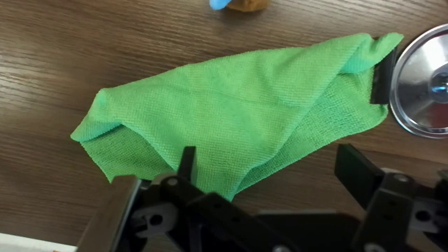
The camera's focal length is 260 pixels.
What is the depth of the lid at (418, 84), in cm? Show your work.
True span: about 8.9 cm
Opposite edges: (418, 37), (418, 135)
Span in pixels = 135 - 37 = 98 px
Distance from the camera = focal length * true span / span in pixels = 260 * 8.9 / 98 = 23.6 cm
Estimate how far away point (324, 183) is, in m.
0.26
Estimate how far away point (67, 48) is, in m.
0.23
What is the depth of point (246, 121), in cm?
22.0
